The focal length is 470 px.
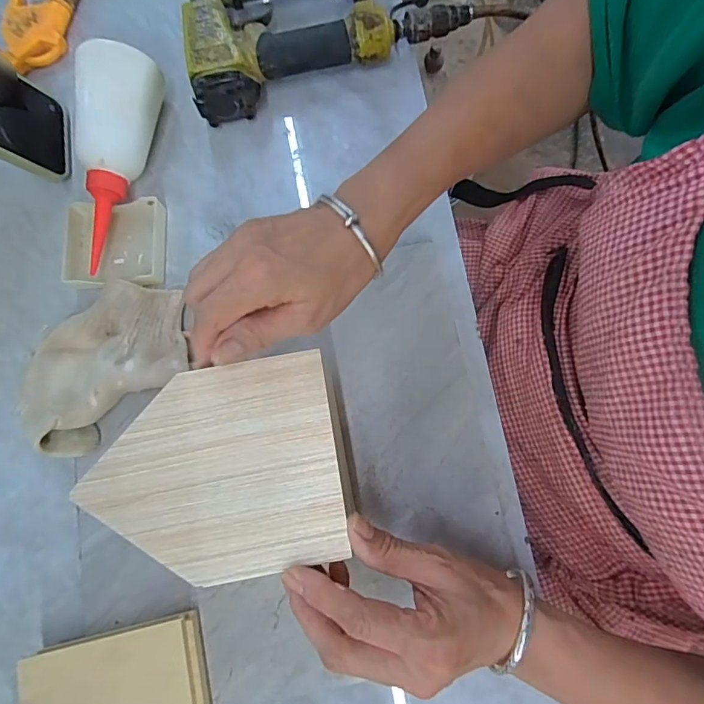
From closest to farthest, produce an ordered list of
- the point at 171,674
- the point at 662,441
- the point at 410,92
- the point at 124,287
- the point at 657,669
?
the point at 662,441, the point at 657,669, the point at 171,674, the point at 124,287, the point at 410,92

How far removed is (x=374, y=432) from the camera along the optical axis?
353 millimetres

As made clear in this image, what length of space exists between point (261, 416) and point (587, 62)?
28.0 centimetres

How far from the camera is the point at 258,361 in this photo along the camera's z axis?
28.5cm

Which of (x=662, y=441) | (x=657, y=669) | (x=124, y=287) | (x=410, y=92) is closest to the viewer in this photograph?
(x=662, y=441)

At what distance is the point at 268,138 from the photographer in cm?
41.7

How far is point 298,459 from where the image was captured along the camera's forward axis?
0.272 metres

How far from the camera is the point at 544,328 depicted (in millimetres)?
342

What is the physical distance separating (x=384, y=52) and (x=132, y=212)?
10.00 inches

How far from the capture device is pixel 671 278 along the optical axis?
0.677ft

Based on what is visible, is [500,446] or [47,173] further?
[47,173]

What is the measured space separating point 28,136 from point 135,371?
22.0cm

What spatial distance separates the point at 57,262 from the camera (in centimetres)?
40.6

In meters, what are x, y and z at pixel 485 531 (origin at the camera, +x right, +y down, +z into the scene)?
(0.095, 0.127, 0.335)

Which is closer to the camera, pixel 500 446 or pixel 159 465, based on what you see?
pixel 159 465

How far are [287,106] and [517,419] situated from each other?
335 millimetres

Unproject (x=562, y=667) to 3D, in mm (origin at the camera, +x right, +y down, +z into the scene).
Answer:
(116, 173, 258)

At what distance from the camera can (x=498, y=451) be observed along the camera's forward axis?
1.153 ft

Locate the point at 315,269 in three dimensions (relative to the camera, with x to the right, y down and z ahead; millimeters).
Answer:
(-18, -43, 245)

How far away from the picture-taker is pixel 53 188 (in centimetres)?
41.7

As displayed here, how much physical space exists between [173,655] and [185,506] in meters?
0.121

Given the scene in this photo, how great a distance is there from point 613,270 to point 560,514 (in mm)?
199

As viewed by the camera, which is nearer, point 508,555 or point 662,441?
point 662,441
